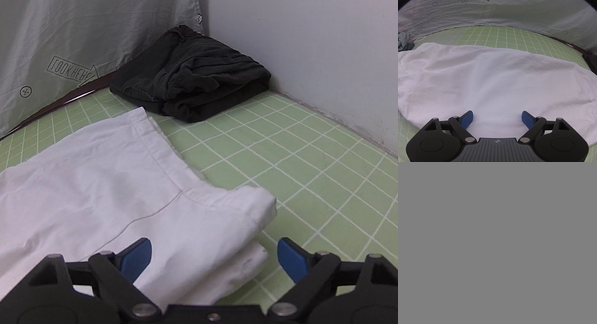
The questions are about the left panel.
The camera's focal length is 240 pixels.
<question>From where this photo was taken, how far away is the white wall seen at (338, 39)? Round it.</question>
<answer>28 centimetres</answer>
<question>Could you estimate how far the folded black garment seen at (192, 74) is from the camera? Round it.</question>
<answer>32 centimetres</answer>
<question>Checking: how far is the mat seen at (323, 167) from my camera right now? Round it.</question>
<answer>26 centimetres</answer>
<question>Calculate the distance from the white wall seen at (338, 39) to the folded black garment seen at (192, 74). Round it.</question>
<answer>23 centimetres</answer>
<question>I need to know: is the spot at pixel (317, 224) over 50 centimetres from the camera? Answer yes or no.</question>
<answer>No</answer>
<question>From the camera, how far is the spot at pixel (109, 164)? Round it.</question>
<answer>28 centimetres</answer>
